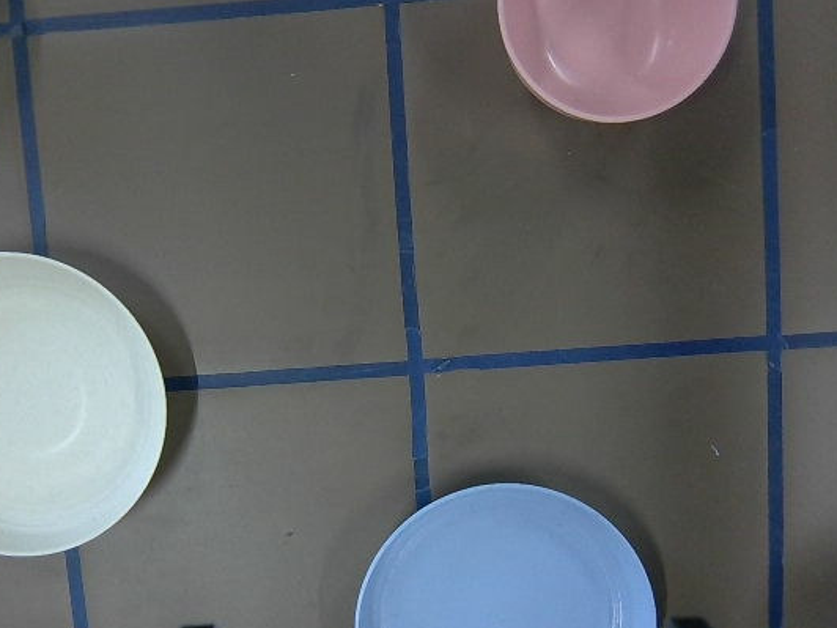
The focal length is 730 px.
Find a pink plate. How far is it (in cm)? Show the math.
Location: (604, 59)
Edges: (512, 59), (718, 59)
Apparent span = 718 − 512 = 206 px
Physical span ≈ 11.9 cm
Depth = focal length × physical span / apparent span = 730 × 11.9 / 206 = 42.2 cm
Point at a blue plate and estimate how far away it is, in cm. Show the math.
Location: (507, 614)
Edges: (356, 618), (655, 618)
Apparent span = 655 − 356 = 299 px
Physical span ≈ 20.2 cm
Depth = focal length × physical span / apparent span = 730 × 20.2 / 299 = 49.3 cm
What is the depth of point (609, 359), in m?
0.491
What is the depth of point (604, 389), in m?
0.494
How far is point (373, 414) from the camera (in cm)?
49.8
